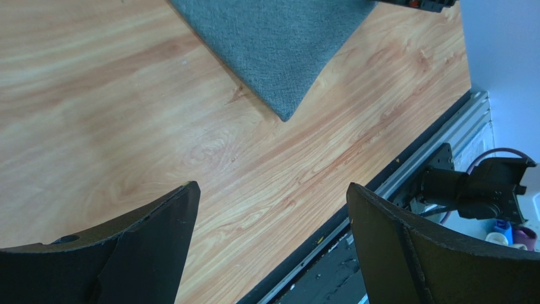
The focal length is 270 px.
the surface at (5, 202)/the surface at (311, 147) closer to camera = surface at (5, 202)
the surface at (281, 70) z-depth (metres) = 0.30
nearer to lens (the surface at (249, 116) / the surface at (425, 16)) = surface at (249, 116)
